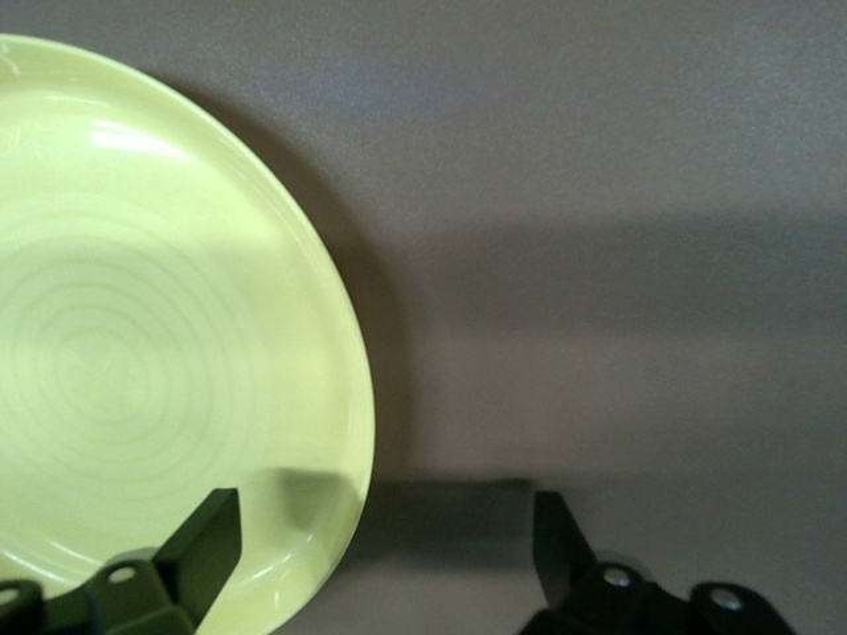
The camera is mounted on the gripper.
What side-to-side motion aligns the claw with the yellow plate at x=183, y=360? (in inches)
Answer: left: 2.4 in
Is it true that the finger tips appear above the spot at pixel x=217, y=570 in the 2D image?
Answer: yes
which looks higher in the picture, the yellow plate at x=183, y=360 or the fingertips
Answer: the yellow plate at x=183, y=360
